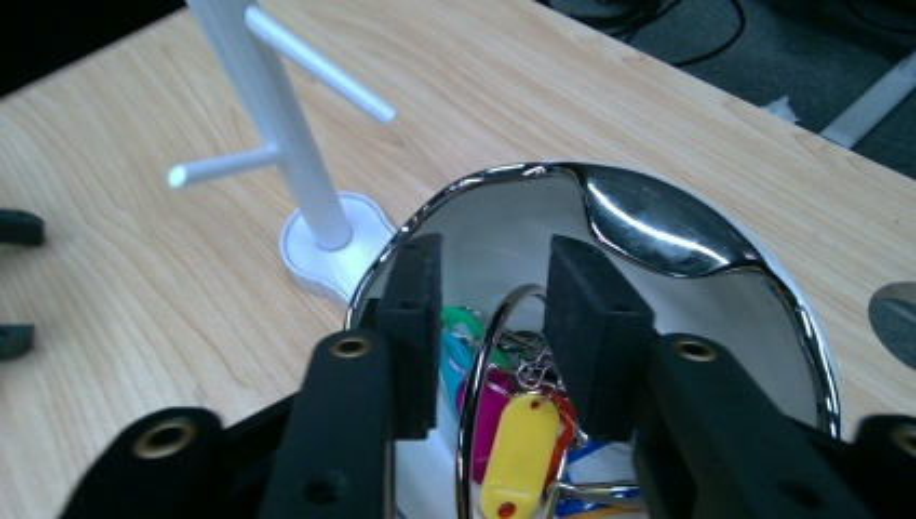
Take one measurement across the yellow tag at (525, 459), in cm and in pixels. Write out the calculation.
Physical span ≈ 1.9 cm
Opposite edges: (493, 451), (548, 466)
Span in pixels = √((548 − 493)² + (466 − 451)²) = 57 px
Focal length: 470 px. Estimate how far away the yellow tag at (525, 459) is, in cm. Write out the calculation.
Depth = focal length × physical span ÷ span in pixels = 470 × 1.9 ÷ 57 = 15.7 cm
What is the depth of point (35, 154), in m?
0.33
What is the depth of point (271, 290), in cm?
25.2
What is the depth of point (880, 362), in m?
0.21
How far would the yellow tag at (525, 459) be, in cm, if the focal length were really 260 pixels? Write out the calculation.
Depth = focal length × physical span ÷ span in pixels = 260 × 1.9 ÷ 57 = 8.7 cm
